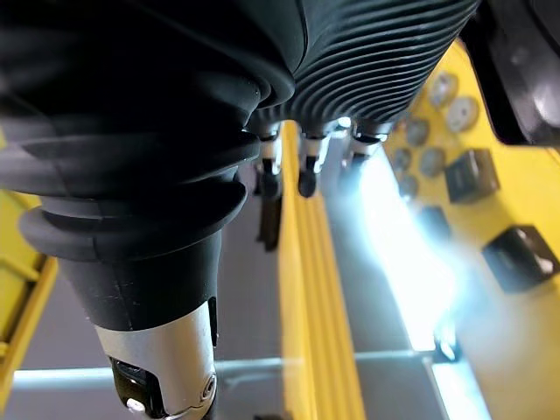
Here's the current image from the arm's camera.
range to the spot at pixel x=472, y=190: 657 mm
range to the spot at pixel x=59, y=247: 61 mm
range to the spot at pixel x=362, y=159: 155 mm
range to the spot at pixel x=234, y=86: 64 mm
